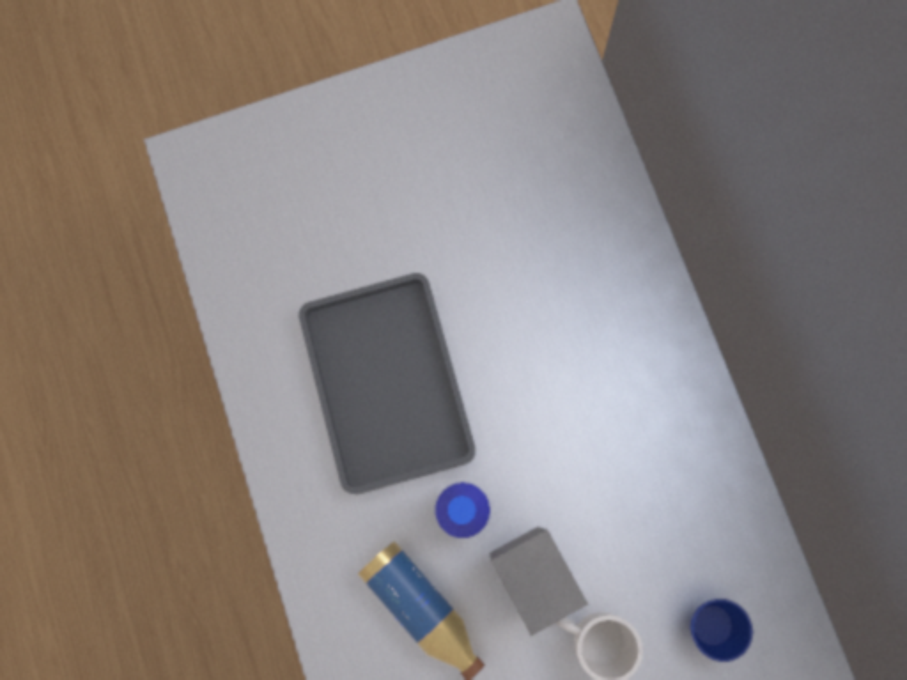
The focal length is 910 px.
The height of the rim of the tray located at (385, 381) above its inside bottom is 0.025 metres.
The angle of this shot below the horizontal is 79°.
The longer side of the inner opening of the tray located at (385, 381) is 0.241 metres.
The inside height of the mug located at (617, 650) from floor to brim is 0.079 metres.
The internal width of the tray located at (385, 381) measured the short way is 0.160 metres.
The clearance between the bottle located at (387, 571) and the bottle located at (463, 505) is 0.057 metres.
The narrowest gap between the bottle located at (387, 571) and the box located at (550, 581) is 0.066 metres.
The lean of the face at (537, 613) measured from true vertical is 90°.
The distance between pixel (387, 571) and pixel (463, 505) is 0.174 metres.
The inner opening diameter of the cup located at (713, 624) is 0.067 metres.
